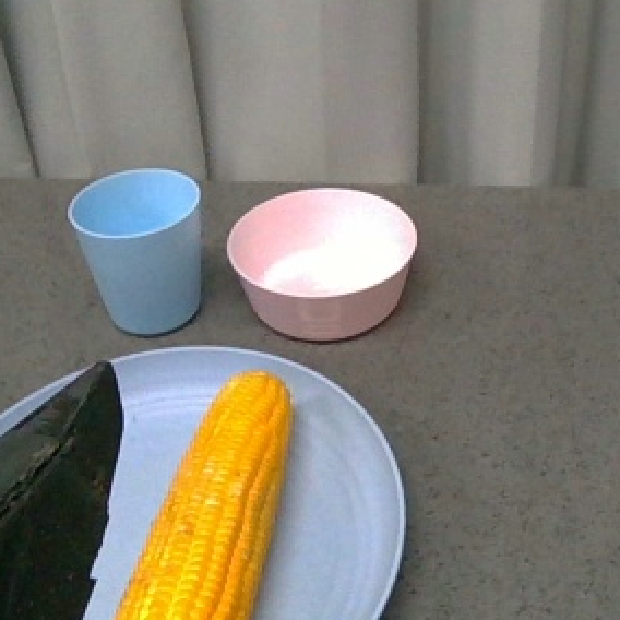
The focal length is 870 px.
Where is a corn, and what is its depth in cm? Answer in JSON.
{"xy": [188, 599], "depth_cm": 33.2}
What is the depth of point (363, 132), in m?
0.685
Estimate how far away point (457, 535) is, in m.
0.413
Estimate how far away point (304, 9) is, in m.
0.632
